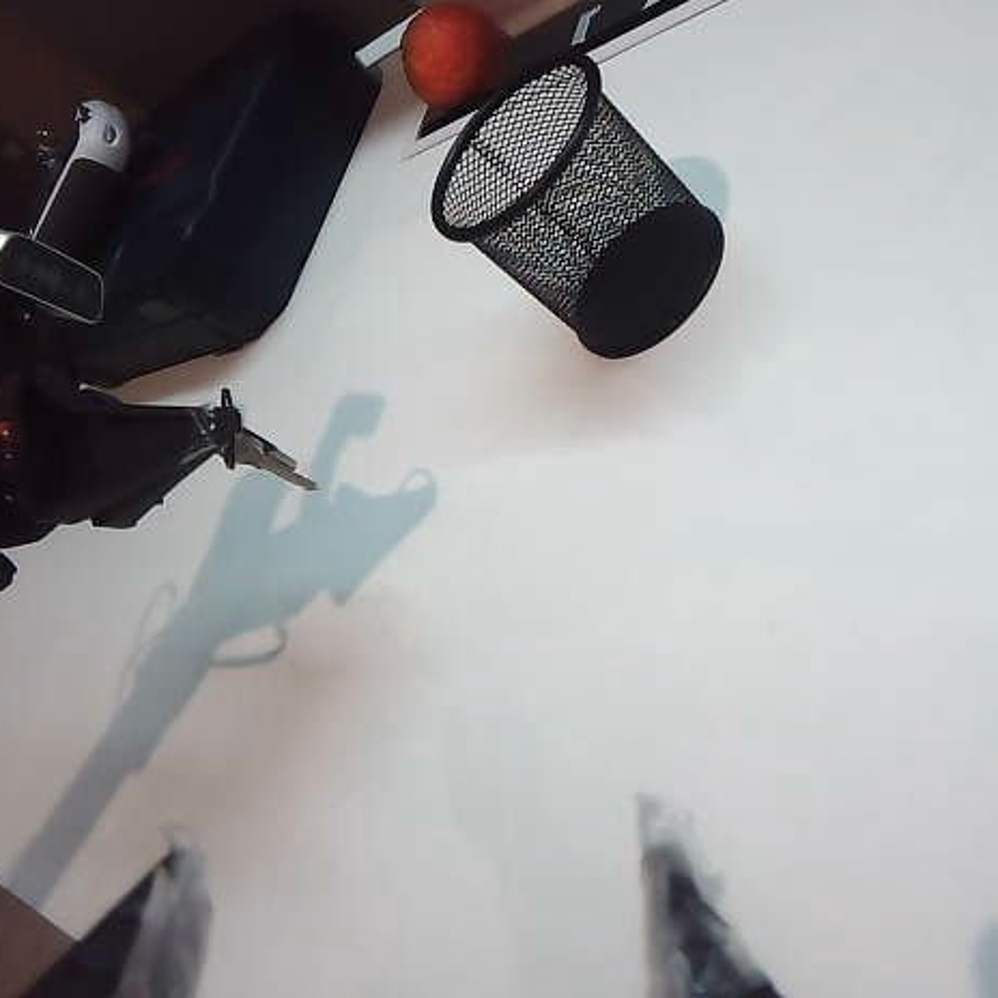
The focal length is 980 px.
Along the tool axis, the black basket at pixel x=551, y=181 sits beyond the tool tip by 31.5 cm.
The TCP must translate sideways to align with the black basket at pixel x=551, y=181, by 1.7 cm right.
